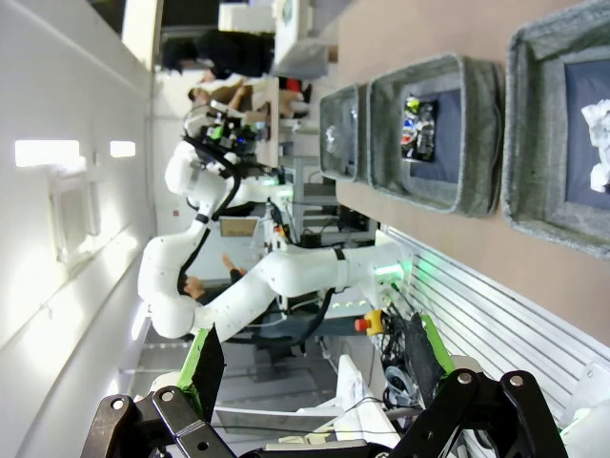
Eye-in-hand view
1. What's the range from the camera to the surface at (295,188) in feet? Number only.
8.1
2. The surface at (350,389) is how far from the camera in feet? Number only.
3.6
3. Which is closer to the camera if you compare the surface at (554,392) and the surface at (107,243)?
surface at (554,392)
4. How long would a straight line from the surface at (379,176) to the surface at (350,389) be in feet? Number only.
2.5
